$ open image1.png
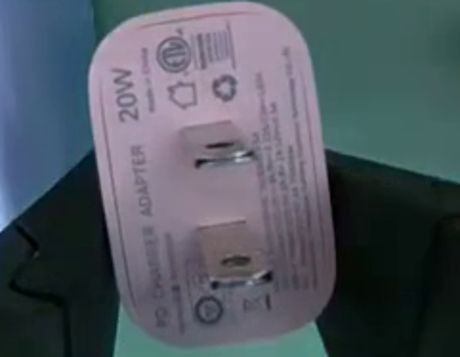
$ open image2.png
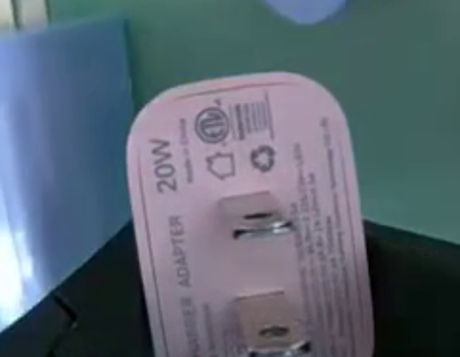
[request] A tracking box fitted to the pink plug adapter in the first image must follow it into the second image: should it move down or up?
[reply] down
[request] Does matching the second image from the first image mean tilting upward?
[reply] yes
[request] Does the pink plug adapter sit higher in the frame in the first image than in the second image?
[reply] yes
